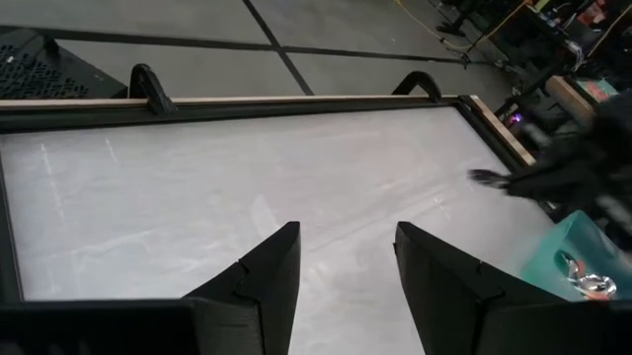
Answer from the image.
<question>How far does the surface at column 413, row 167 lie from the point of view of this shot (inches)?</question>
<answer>22.3</answer>
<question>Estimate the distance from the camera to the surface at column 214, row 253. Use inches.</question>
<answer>12.4</answer>
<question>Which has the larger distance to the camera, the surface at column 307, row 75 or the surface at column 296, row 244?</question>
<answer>surface at column 307, row 75</answer>
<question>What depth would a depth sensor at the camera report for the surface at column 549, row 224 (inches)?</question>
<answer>26.7</answer>
